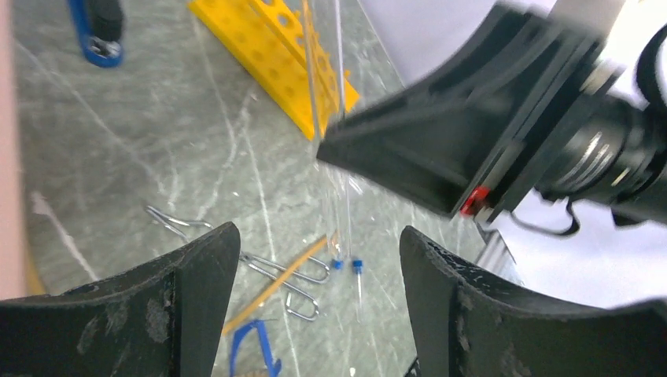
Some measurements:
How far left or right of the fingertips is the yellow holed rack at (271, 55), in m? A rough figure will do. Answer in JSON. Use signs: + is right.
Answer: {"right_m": -0.08}
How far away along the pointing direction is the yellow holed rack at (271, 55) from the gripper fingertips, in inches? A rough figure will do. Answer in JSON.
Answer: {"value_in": 14}
